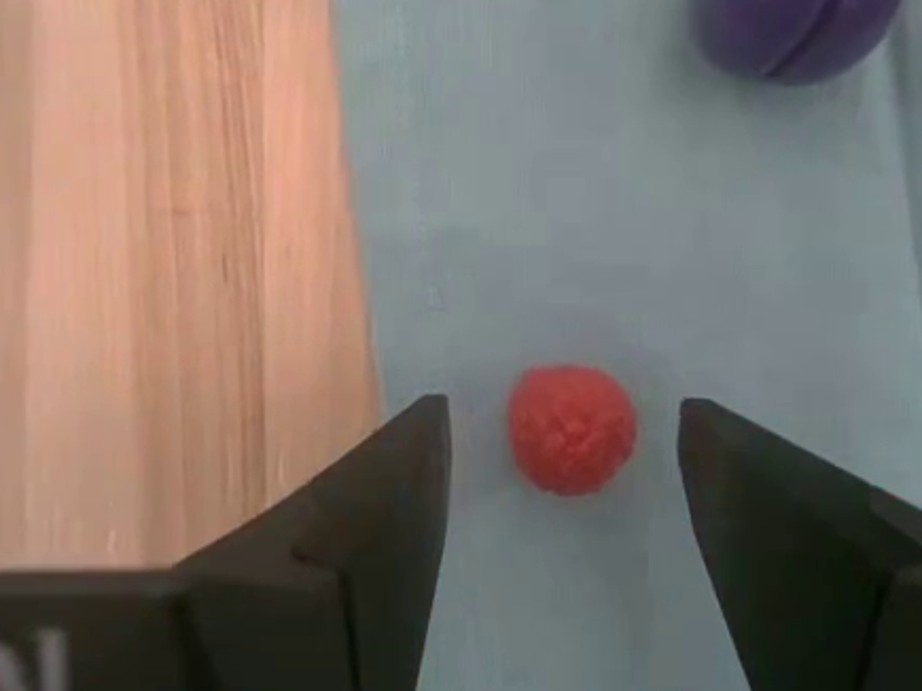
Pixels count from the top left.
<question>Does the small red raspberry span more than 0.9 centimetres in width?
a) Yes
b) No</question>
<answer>a</answer>
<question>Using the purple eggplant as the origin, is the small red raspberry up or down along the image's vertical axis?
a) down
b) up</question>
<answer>a</answer>
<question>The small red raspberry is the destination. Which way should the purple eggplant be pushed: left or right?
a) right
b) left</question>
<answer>b</answer>
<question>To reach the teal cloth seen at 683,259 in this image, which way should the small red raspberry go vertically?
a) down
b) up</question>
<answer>b</answer>
